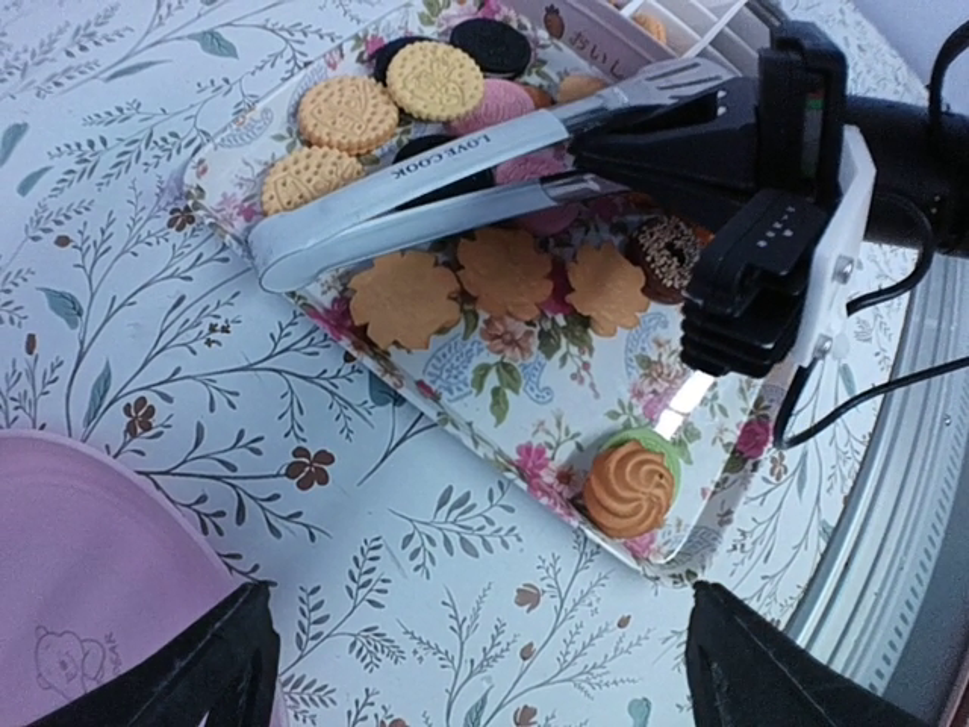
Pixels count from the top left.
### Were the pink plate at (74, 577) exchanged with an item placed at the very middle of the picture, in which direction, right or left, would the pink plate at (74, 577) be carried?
right

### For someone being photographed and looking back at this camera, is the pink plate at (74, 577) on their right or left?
right

